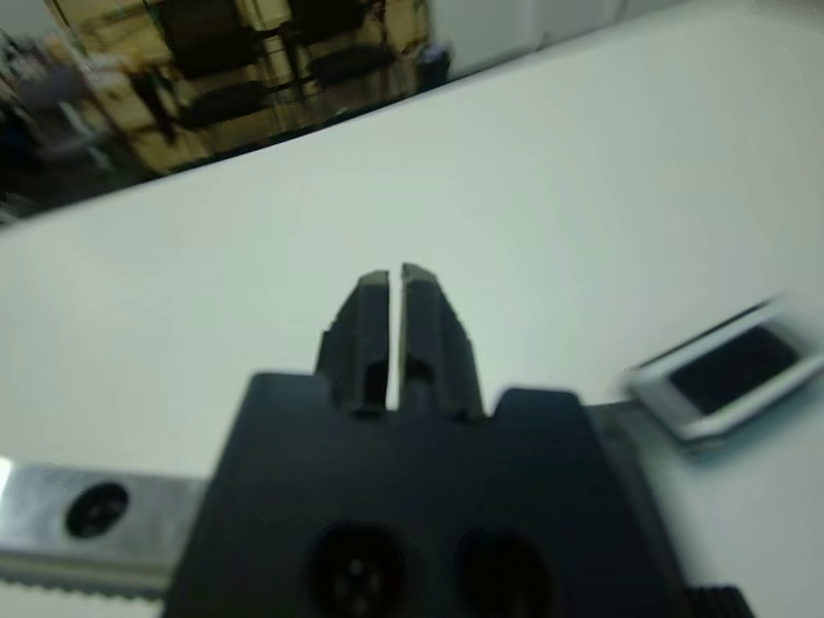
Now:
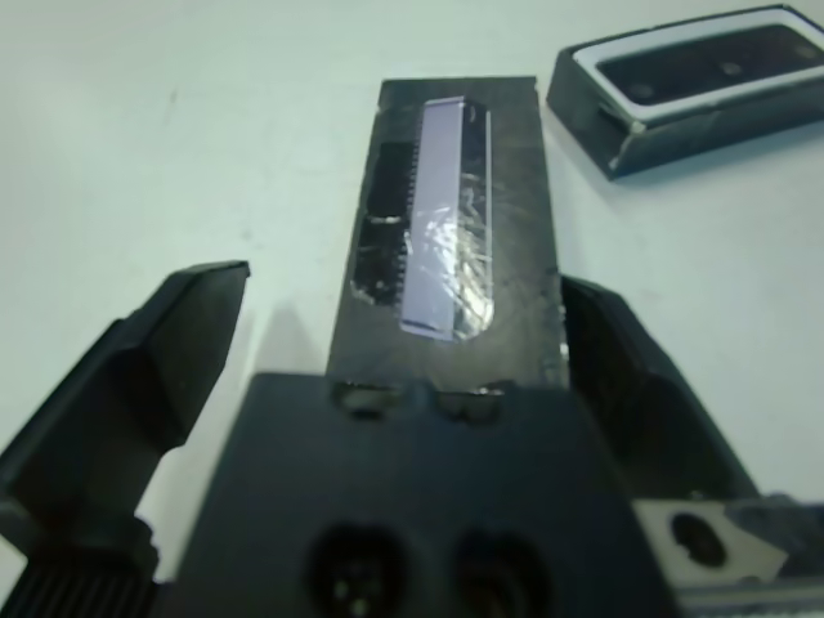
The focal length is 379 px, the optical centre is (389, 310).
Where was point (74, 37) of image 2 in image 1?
[227, 332]
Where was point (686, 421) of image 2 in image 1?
on the gripper
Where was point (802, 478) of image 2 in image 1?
out of view
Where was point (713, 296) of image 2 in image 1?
[790, 551]
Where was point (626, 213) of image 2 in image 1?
[712, 486]
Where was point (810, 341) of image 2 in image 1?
out of view
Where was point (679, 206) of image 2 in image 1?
[745, 477]
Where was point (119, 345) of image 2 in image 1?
on the gripper
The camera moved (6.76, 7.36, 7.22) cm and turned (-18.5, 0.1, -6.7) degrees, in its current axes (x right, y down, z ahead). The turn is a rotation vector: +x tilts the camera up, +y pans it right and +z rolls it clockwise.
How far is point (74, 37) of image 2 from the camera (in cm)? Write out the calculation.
Same point in image 1: (227, 332)
Lens distortion: too large to triangulate
Estimated depth ≈ 23.1 cm
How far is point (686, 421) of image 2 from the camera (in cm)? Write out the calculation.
Same point in image 1: it moves with the camera, so can't triangulate
Estimated depth ≈ 6.2 cm
